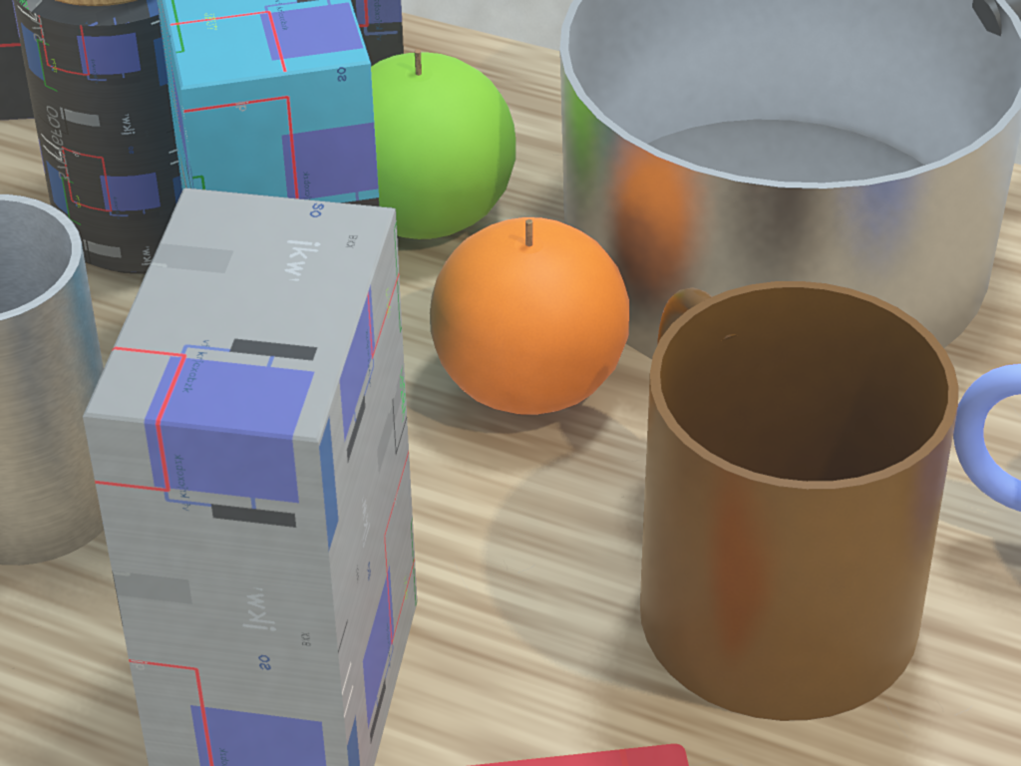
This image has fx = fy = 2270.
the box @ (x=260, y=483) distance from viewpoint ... 0.583 m
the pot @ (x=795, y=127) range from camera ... 0.937 m
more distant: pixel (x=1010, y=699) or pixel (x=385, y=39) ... pixel (x=385, y=39)
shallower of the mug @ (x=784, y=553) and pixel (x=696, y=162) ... the mug @ (x=784, y=553)
